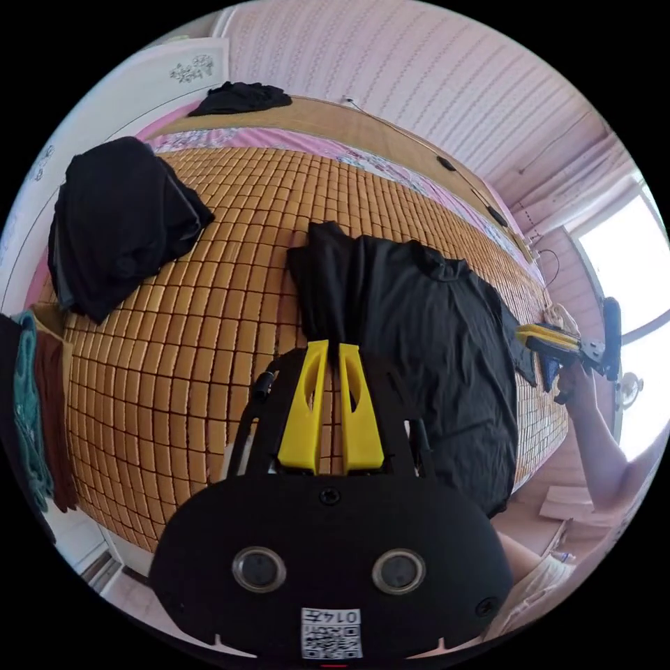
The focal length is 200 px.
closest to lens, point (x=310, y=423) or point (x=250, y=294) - Point (x=310, y=423)
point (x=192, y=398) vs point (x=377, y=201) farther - Point (x=377, y=201)
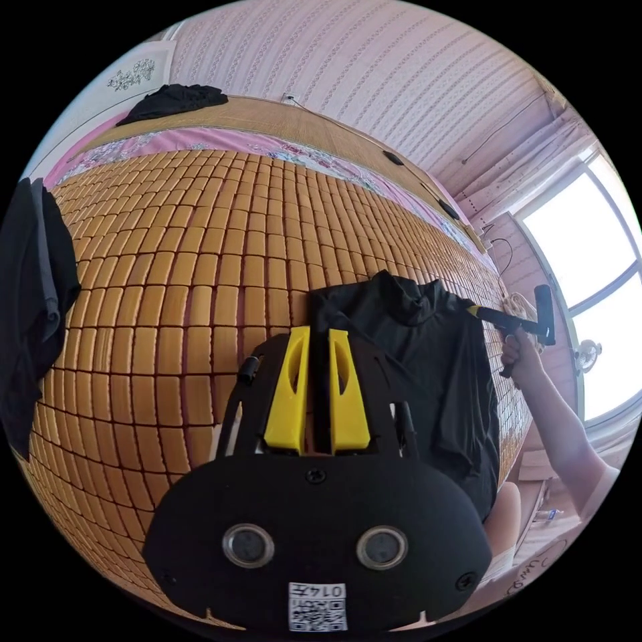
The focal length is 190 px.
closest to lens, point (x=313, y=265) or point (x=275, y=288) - Point (x=275, y=288)
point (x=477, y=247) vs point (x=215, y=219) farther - Point (x=477, y=247)
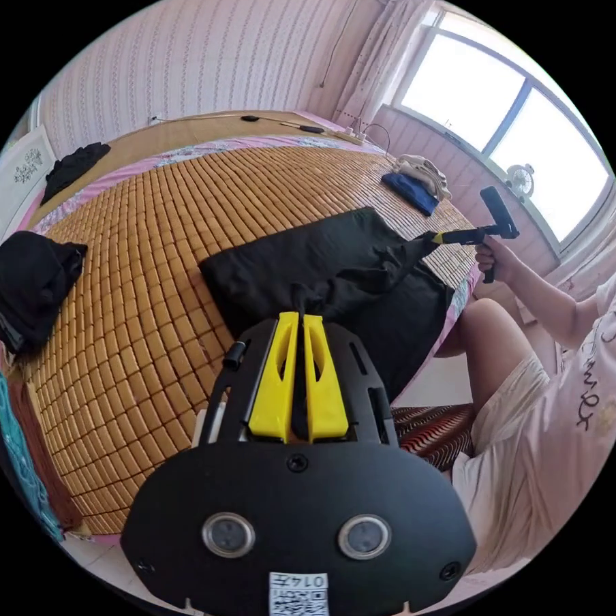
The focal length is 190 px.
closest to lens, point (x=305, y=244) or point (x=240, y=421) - Point (x=240, y=421)
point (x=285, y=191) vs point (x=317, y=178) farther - Point (x=317, y=178)
